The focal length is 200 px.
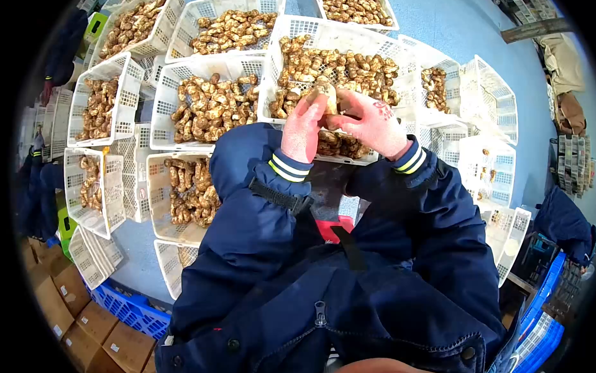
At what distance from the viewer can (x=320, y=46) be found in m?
0.545

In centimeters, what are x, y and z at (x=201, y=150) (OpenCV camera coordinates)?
(-35.5, -13.2, 65.1)

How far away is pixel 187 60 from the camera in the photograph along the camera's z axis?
0.562m

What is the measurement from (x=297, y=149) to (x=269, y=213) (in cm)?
10.2

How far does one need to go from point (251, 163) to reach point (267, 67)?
1.027ft

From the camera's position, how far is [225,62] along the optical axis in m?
0.586

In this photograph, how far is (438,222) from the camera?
27.2cm

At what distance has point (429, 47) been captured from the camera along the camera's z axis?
0.598 m

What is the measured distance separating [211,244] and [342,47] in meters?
0.689

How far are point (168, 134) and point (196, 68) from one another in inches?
12.22

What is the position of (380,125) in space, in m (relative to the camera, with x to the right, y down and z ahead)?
(0.122, -0.091, 0.266)

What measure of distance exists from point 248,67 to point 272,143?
1.618 ft

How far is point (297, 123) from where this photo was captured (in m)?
0.295

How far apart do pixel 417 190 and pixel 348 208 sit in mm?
584

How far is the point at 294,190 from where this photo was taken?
0.977ft

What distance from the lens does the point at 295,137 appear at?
28.9cm

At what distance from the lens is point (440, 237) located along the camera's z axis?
27.5 cm

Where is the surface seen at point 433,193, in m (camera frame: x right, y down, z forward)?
(0.222, 0.013, 0.269)
